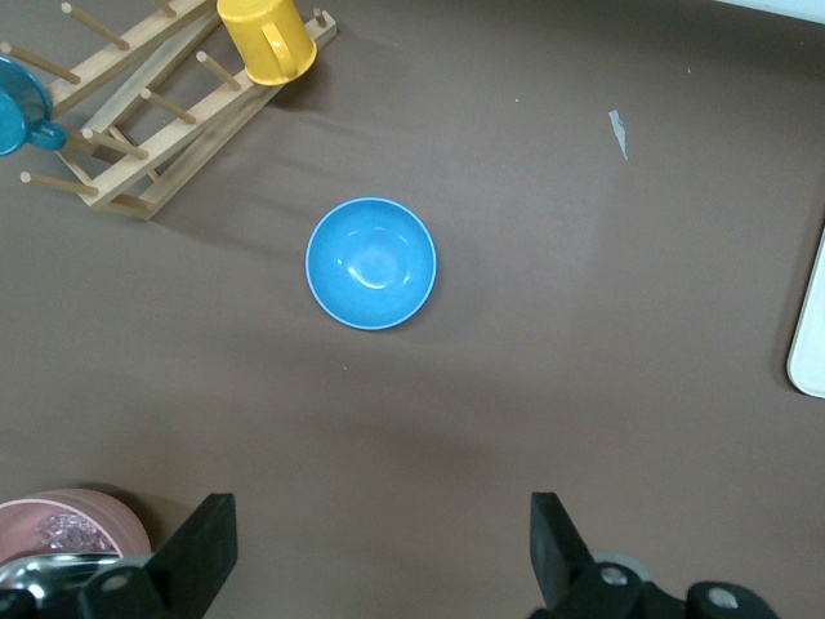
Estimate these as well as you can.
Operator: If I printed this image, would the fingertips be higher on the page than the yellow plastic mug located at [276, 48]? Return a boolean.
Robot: False.
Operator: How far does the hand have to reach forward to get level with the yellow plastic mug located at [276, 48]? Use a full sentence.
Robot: The forward offset of the yellow plastic mug located at [276, 48] from the gripper's fingertips along the tool axis is 30.5 cm.
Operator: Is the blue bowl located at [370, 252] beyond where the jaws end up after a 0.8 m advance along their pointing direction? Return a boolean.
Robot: False
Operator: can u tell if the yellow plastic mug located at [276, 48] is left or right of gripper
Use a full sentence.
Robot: Relative to my fingers, the yellow plastic mug located at [276, 48] is on my left.
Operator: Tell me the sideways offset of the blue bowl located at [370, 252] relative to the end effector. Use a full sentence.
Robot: Compared with the fingertips, the blue bowl located at [370, 252] sits off to the side by 4.1 cm to the left.
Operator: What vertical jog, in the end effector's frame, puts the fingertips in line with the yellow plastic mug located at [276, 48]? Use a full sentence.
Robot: The up/down move of the end effector in its own frame that lines it up with the yellow plastic mug located at [276, 48] is 27.5 cm up.
